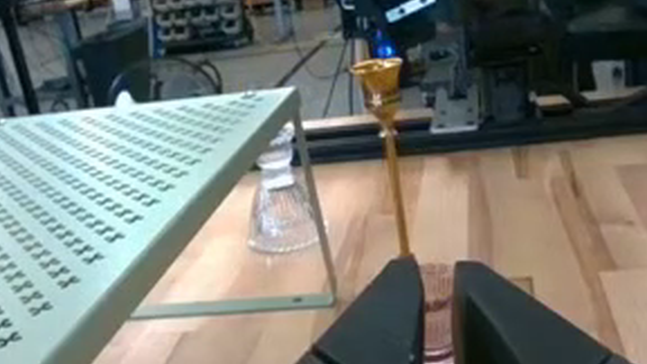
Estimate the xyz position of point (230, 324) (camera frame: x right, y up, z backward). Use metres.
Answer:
(-0.053, -0.083, -0.430)

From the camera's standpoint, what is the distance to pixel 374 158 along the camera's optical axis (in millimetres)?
642

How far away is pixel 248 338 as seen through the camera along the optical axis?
16.29 inches

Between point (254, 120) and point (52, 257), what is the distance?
129 mm

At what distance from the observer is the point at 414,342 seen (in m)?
0.078

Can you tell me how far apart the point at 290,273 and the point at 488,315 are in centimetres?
39.2

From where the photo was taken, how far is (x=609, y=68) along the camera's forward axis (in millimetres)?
711

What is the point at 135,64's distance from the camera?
350.3cm

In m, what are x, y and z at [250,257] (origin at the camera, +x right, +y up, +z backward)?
(-0.049, -0.051, -0.500)

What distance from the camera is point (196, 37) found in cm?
389.9

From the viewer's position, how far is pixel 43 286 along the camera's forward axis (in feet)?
0.722

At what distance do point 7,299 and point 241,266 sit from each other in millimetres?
277

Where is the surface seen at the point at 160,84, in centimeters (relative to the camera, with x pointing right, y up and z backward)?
(-77.2, 46.9, -352.7)

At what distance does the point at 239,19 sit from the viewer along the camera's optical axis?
3870mm

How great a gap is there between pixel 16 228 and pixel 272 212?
239 millimetres

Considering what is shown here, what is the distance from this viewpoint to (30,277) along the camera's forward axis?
0.748 feet
